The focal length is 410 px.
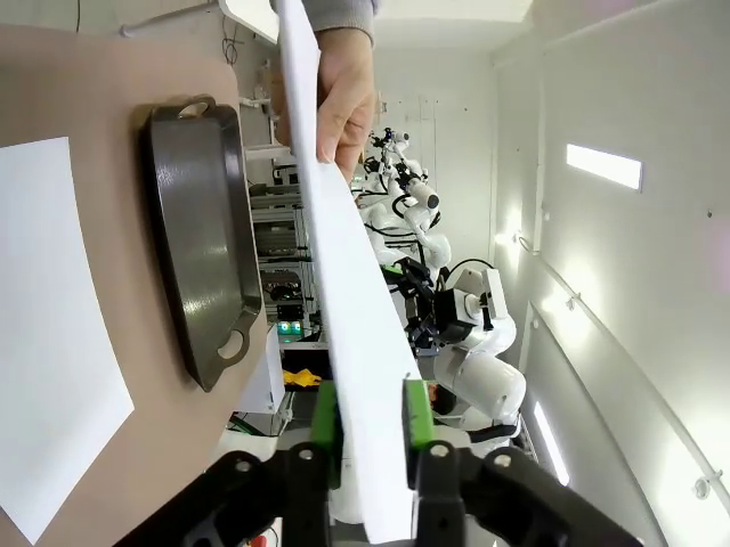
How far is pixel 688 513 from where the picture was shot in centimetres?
164.5

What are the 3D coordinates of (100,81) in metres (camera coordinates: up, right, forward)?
(0.220, -0.282, 0.323)

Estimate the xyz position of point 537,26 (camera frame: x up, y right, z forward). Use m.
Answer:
(2.703, 1.696, 3.344)

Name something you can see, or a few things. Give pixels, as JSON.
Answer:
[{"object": "sheet", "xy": [351, 331]}]

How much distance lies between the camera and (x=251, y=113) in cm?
320.8

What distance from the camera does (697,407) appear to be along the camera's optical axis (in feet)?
5.695

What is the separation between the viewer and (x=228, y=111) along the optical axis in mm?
612

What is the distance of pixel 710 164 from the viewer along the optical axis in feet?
5.152

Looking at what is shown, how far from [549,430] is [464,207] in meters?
2.939

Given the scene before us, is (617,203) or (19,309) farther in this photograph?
(617,203)

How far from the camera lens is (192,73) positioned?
0.527 m

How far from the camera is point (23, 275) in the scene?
0.809 feet

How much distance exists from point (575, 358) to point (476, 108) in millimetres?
3271

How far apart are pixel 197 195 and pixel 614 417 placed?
10.396 feet

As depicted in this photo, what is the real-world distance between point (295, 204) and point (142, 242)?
5.959ft

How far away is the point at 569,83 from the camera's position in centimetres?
299.8

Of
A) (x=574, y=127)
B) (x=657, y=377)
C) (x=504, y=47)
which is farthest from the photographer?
(x=504, y=47)

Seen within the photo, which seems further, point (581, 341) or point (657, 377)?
point (581, 341)
